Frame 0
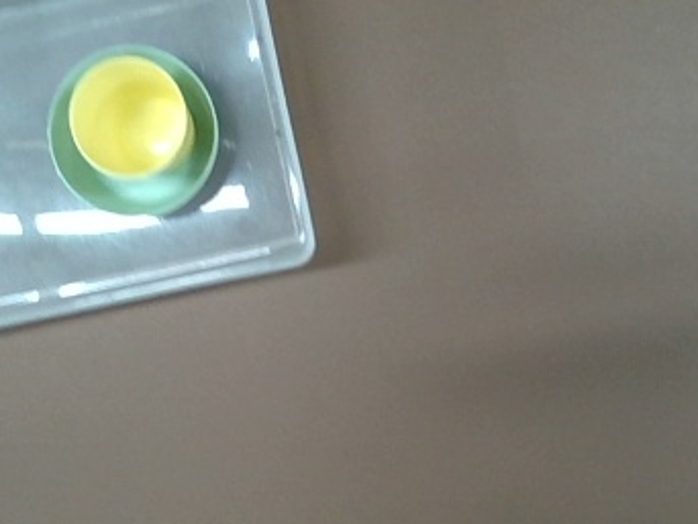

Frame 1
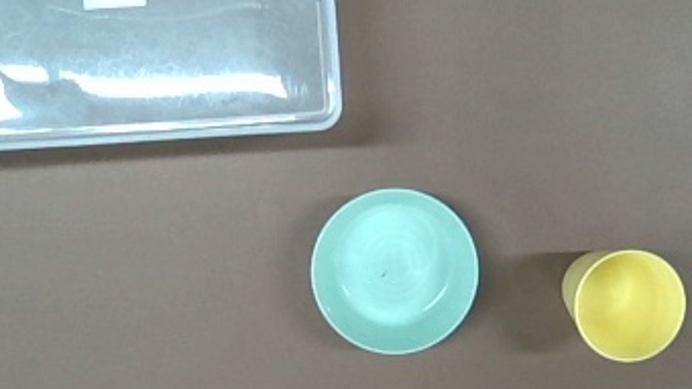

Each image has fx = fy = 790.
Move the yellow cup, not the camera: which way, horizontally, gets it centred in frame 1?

left

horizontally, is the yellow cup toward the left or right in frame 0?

left

